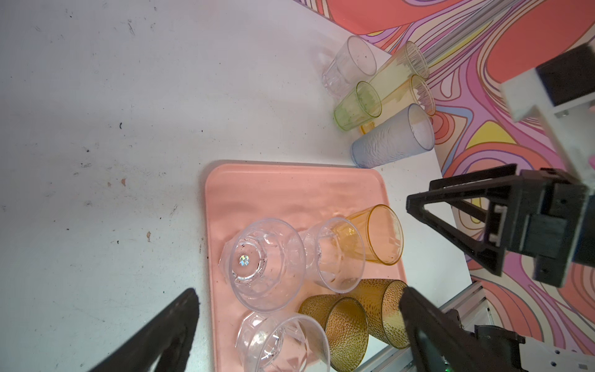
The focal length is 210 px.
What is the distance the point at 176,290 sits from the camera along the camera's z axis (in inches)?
9.23

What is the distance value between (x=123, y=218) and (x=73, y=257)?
0.156ft

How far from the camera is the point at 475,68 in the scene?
2.147 feet

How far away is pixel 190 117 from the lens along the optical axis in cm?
28.9

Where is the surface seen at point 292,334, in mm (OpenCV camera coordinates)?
(-8, 176, 258)

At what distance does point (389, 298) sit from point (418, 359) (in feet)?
0.709

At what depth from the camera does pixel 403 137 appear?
1.160ft

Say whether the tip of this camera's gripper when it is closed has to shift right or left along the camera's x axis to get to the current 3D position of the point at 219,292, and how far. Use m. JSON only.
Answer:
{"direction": "left", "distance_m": 0.097}

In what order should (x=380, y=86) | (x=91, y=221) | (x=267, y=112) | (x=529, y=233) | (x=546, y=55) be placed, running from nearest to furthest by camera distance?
(x=529, y=233)
(x=91, y=221)
(x=267, y=112)
(x=380, y=86)
(x=546, y=55)

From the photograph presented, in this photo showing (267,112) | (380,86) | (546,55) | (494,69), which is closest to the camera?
(267,112)

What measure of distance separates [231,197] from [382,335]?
0.255 m

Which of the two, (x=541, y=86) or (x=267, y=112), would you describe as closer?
(x=541, y=86)

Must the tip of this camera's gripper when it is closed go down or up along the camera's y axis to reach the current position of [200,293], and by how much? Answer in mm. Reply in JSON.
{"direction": "down", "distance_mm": 72}

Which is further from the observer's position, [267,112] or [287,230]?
[267,112]

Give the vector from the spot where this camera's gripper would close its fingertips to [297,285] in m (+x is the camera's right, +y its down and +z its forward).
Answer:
(-0.002, 0.051, 0.123)

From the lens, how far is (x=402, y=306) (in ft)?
0.311

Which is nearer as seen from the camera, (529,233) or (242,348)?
(529,233)

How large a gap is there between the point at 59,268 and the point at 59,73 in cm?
19.2

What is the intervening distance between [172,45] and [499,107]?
2.703 ft

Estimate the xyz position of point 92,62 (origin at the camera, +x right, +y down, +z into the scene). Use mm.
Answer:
(-243, -132, 245)

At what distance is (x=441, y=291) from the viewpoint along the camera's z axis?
51.3 centimetres

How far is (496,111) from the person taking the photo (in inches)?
24.07

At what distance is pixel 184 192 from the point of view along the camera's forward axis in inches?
10.33

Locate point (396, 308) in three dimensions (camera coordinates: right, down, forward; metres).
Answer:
(0.131, 0.159, 0.279)

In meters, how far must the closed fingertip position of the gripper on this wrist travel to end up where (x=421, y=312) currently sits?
0.050

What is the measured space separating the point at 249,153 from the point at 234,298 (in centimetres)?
18.9

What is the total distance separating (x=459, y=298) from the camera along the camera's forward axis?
546 millimetres
